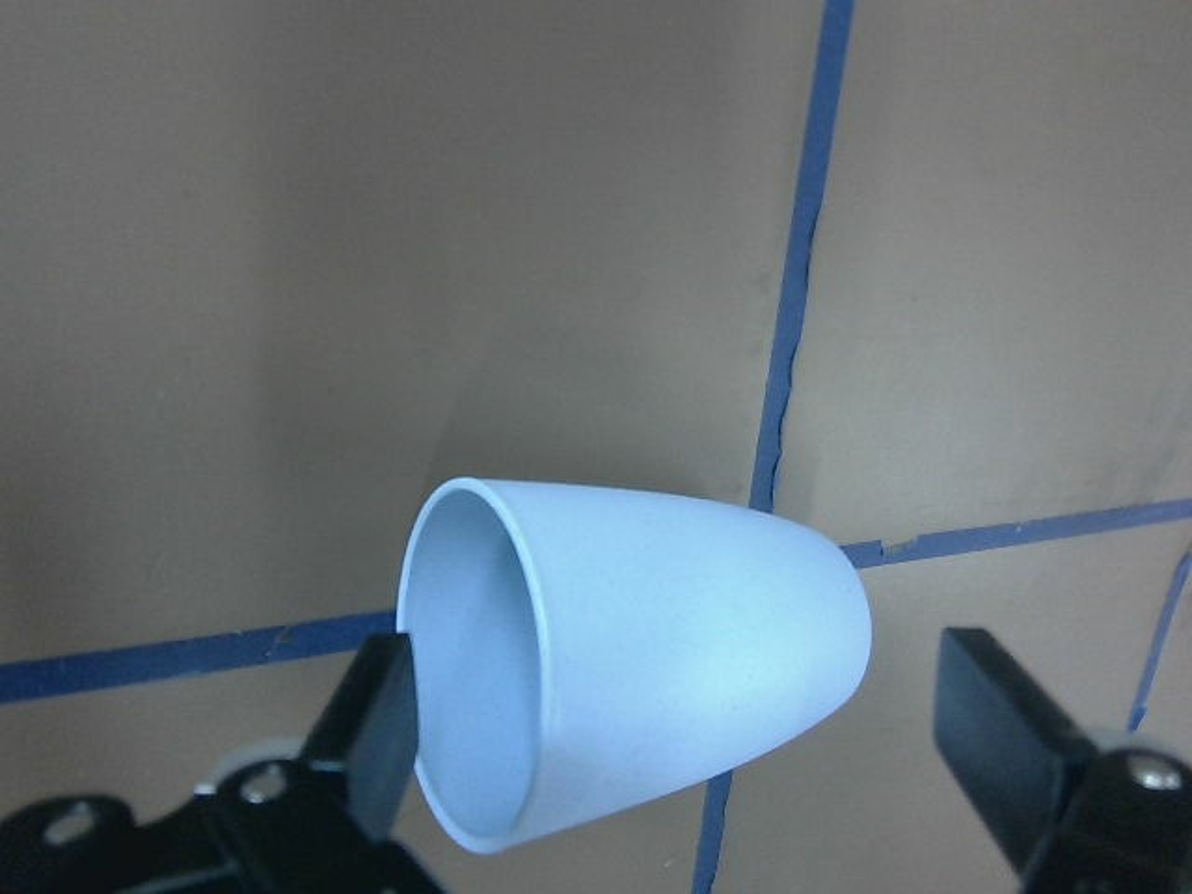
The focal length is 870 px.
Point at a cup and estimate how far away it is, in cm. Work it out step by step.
Position in the image: (623, 643)
Endpoints: (574, 485), (675, 789)
Size in the image = sqrt((675 - 574)**2 + (789 - 485)**2) = 320 px
Physical size ~ 6.7 cm
Depth = focal length * physical size / size in the image = 870 * 6.7 / 320 = 18.2 cm
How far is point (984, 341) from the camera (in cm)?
29.5
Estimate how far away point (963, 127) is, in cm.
26.5
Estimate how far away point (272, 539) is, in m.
0.21
